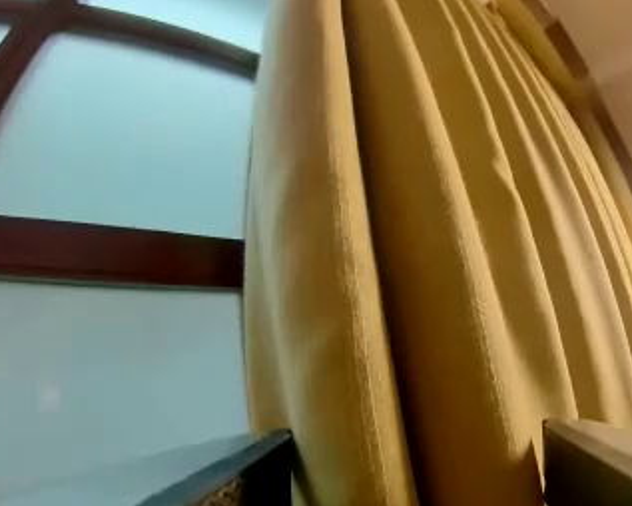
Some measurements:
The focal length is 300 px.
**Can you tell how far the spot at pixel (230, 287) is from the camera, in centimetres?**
About 26.0 centimetres

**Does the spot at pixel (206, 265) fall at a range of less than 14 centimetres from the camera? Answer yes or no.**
No

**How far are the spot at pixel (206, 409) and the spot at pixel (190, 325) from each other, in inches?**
About 2.5 inches

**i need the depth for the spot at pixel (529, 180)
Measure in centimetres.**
About 20.5 centimetres

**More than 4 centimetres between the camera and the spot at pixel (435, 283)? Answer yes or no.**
Yes

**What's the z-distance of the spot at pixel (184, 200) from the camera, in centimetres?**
About 27.0 centimetres

